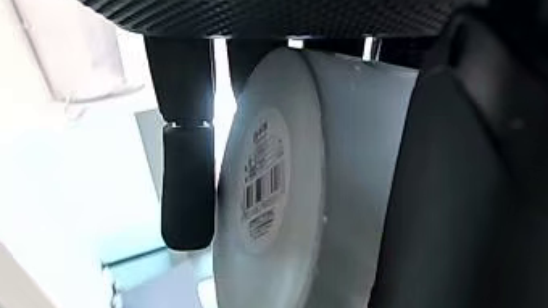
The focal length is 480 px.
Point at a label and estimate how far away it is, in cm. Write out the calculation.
Position in the image: (265, 171)
Endpoints: (260, 251), (271, 108)
Size in the image = sqrt((271 - 260)^2 + (251 - 108)^2) = 143 px
True size: about 2.9 cm
Depth = focal length * true size / size in the image = 480 * 2.9 / 143 = 9.7 cm
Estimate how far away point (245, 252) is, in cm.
10.2
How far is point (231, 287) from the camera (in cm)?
11.1
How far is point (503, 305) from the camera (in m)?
0.049
